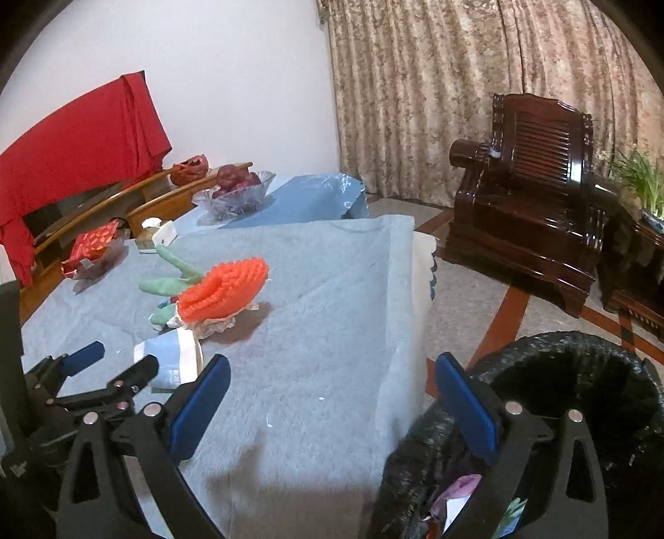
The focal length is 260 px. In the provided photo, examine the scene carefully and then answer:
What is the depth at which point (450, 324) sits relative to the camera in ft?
2.966

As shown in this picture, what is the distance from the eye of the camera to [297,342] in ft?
0.867

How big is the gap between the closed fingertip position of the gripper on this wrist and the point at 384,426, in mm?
84

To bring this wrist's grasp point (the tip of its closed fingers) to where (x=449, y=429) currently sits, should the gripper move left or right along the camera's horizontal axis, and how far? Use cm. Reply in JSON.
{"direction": "right", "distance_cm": 7.9}

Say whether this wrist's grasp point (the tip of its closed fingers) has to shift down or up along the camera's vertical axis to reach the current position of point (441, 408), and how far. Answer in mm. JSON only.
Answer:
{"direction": "down", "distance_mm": 54}

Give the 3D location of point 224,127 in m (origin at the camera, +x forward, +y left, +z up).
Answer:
(1.509, 0.800, 1.149)

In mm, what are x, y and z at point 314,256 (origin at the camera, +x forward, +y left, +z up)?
(403, 28, 41)

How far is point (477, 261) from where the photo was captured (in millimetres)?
1216

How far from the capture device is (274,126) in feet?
5.916

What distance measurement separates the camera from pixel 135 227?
40.52 inches

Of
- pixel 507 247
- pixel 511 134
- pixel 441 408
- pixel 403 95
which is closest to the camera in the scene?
pixel 441 408

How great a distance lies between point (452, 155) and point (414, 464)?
120.4 cm

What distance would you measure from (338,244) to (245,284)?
0.678ft

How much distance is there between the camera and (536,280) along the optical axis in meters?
1.003

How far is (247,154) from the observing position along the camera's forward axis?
174.0cm

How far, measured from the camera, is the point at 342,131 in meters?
2.253

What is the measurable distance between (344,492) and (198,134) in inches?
77.67

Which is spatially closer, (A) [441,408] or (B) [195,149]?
(A) [441,408]

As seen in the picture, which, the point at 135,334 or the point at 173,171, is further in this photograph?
the point at 173,171

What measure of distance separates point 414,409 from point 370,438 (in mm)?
48

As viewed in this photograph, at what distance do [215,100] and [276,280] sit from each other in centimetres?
182.2

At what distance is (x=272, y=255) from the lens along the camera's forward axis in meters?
0.428

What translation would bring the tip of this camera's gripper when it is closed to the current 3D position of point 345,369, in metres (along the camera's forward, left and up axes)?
(0.096, -0.011, -0.044)

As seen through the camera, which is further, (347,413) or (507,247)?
(507,247)

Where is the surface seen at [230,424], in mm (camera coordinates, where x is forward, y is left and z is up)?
(188, 91, -127)

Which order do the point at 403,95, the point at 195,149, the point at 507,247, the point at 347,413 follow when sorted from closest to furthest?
the point at 347,413 → the point at 507,247 → the point at 195,149 → the point at 403,95

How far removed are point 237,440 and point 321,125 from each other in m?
2.555
